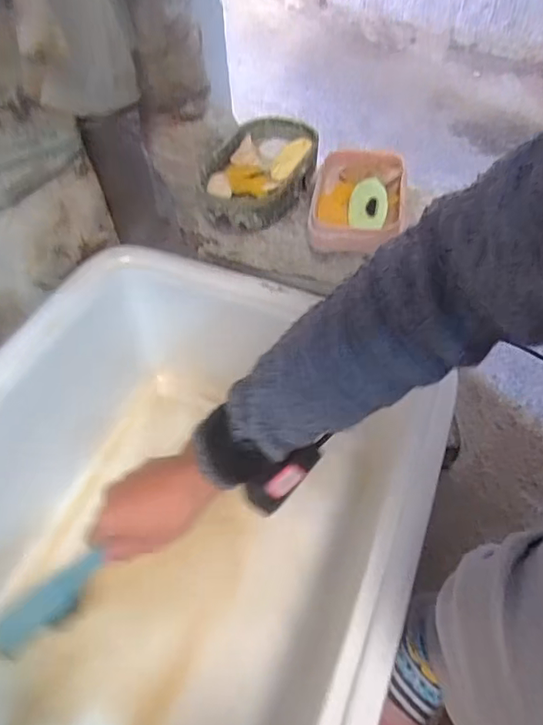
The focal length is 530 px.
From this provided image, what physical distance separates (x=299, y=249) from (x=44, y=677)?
18.35 inches

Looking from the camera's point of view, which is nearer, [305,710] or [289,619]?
[305,710]

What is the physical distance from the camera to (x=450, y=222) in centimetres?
26.7

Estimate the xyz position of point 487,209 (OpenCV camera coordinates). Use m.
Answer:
(0.102, -0.072, 0.251)

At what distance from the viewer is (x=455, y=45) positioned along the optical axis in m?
1.386

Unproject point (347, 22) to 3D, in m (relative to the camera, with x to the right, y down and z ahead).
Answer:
(0.206, -0.924, 1.446)

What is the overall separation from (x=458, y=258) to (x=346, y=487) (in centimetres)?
36.4

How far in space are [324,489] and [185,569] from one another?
0.166 meters

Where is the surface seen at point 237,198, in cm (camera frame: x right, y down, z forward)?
(-3.3, -15.7, 50.8)

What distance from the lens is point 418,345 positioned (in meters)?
0.301

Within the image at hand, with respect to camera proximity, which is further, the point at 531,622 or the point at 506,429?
the point at 506,429

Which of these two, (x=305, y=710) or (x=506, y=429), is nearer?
(x=305, y=710)

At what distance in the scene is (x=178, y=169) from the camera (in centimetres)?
55.1

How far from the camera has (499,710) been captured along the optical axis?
18.4 cm

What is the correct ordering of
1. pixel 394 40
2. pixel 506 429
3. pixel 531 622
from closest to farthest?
pixel 531 622 < pixel 506 429 < pixel 394 40

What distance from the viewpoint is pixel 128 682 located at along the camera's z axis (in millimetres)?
490

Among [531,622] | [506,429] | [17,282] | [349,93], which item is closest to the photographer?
[531,622]

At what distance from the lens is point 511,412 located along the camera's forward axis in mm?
722

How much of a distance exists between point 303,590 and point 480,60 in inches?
53.48

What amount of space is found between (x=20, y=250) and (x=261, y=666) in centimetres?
45.6

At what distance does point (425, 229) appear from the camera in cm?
28.1

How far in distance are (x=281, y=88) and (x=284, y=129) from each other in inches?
30.57

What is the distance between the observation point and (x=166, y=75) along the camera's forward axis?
1.591 feet
